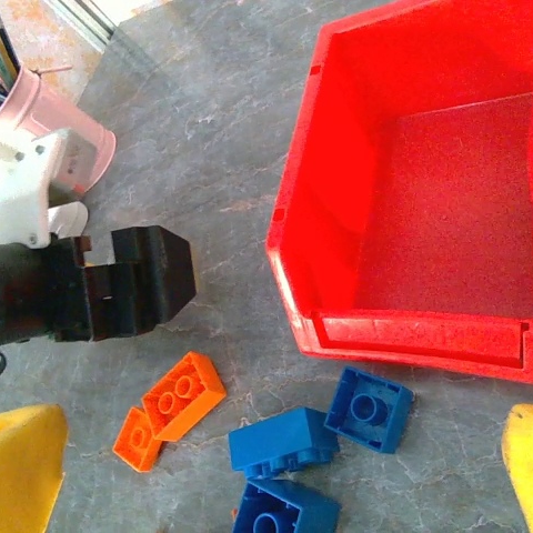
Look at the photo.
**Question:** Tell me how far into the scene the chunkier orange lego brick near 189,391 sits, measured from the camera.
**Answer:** about 268 mm

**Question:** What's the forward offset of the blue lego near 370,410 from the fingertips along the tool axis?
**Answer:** about 90 mm

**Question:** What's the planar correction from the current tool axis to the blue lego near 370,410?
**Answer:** right 42 mm and down 85 mm

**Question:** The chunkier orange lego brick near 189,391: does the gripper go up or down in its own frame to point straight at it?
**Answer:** down

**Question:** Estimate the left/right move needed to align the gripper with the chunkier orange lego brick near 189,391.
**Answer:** left 59 mm

